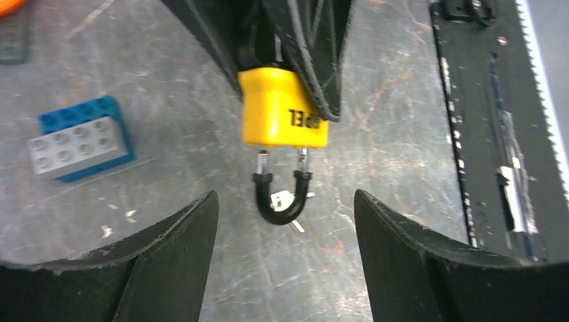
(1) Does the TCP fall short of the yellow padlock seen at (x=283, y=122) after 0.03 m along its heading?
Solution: No
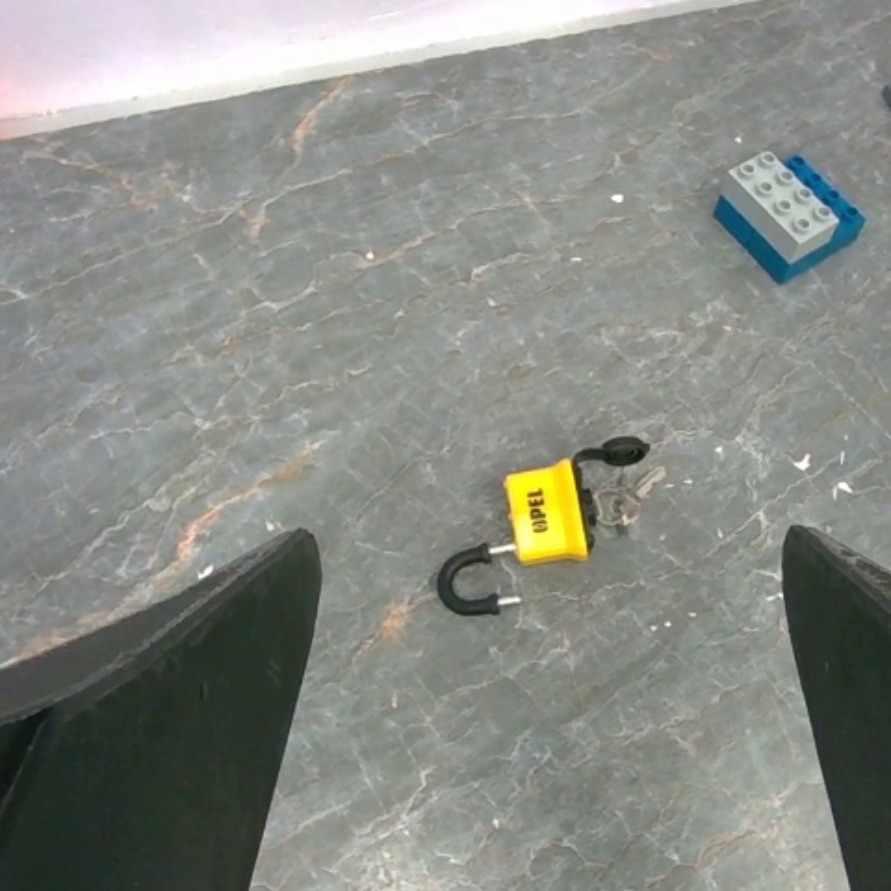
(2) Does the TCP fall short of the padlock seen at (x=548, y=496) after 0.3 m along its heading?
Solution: No
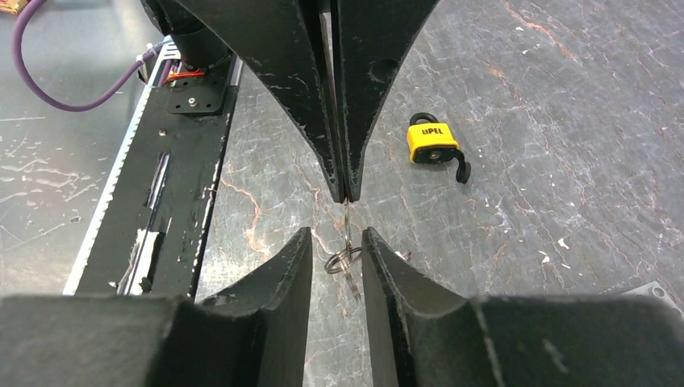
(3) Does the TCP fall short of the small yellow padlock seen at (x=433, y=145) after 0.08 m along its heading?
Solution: Yes
